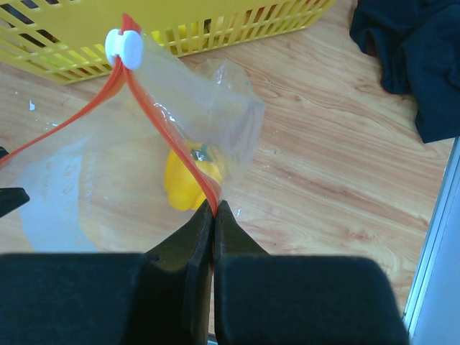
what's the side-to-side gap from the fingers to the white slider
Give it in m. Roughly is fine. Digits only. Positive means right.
-0.03
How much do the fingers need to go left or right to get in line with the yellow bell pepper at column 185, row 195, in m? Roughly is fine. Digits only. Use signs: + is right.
-0.04
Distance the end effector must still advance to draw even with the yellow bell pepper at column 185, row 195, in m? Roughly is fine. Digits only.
0.11
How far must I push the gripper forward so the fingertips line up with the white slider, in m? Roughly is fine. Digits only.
0.03
